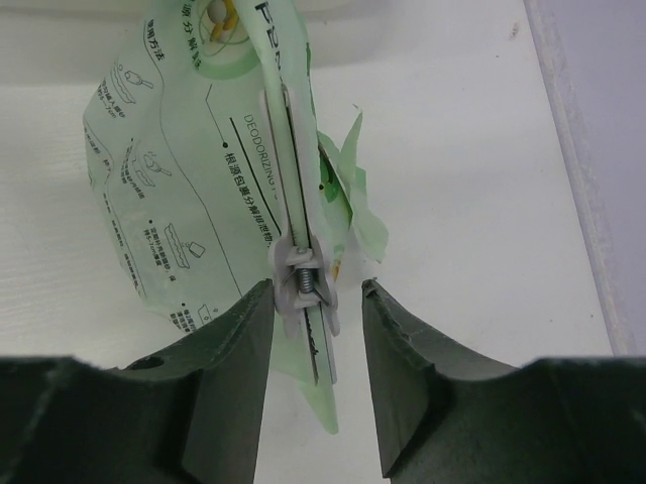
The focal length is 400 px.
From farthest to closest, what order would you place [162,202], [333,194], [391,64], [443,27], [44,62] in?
[443,27] → [391,64] → [44,62] → [333,194] → [162,202]

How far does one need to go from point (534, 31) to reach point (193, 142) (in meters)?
0.55

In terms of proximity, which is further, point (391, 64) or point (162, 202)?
point (391, 64)

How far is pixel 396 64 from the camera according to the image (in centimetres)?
42.5

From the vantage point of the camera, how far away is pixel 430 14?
17.93 inches

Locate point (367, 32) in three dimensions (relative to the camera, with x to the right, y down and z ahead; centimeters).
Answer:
(4.8, -22.2, 41.3)

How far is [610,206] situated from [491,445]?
573mm

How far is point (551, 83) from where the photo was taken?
1.711 feet

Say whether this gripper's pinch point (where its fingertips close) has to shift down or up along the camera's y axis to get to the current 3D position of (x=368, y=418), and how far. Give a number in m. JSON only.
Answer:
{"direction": "down", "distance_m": 0.144}

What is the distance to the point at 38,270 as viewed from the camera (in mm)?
268

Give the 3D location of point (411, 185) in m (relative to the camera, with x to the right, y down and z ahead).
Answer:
(0.093, -0.061, 0.414)

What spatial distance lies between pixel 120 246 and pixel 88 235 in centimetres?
9.6

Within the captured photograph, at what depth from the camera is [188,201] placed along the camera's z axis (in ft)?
0.63

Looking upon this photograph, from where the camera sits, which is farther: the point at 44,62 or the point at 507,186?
the point at 507,186

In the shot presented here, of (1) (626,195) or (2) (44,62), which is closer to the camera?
(2) (44,62)

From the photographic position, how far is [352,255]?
1.225ft

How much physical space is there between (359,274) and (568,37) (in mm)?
421

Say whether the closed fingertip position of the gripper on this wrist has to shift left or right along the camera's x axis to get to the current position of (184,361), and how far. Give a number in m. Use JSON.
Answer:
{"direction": "left", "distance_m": 0.025}

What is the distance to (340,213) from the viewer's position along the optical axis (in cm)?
26.5

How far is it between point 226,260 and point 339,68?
0.27 meters

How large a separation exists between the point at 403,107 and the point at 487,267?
20.2 cm

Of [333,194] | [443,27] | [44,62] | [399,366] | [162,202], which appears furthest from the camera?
[443,27]

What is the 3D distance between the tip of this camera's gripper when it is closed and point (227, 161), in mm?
72

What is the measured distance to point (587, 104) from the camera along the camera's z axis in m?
0.49

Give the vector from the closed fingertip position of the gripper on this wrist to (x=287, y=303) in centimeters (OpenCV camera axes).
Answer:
(-1.3, 0.7, 0.9)

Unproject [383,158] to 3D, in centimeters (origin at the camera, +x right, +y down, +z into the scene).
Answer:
(6.1, -8.6, 40.2)

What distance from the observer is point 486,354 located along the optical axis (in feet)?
1.41
